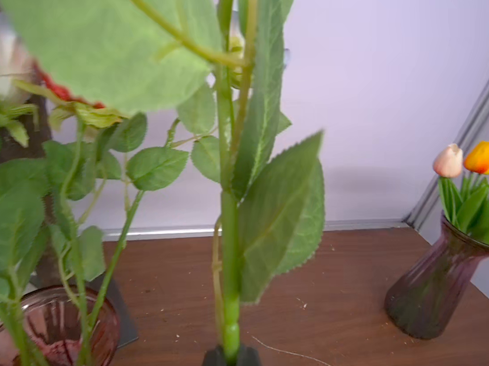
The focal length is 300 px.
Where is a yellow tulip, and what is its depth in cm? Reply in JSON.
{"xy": [483, 158], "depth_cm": 44.5}
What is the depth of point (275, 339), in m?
0.50
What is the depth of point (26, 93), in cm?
20.3
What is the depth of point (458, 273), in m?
0.48
